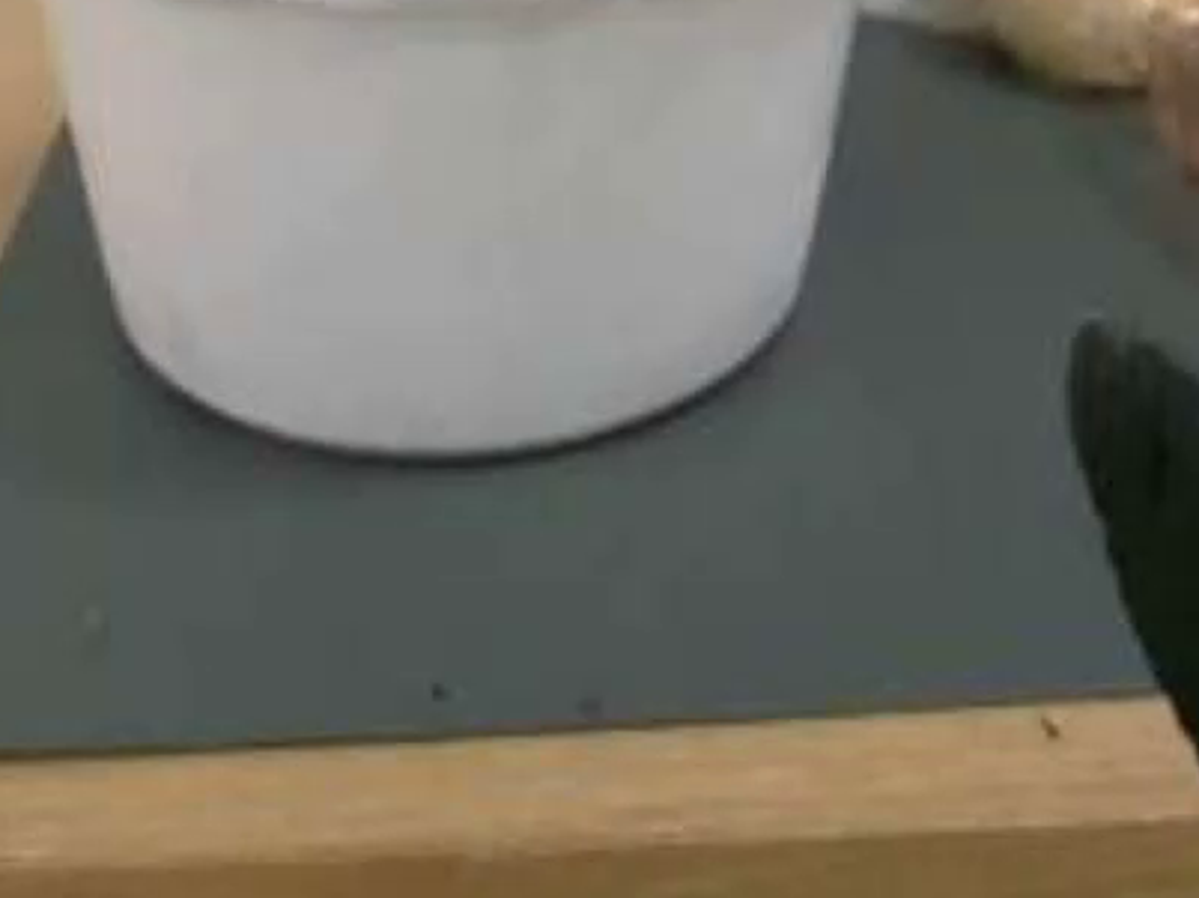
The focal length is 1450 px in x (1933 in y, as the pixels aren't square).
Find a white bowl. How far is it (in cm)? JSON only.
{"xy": [451, 28], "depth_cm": 27.4}
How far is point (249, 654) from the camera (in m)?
0.283
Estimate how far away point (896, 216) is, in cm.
41.0
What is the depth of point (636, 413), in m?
0.329
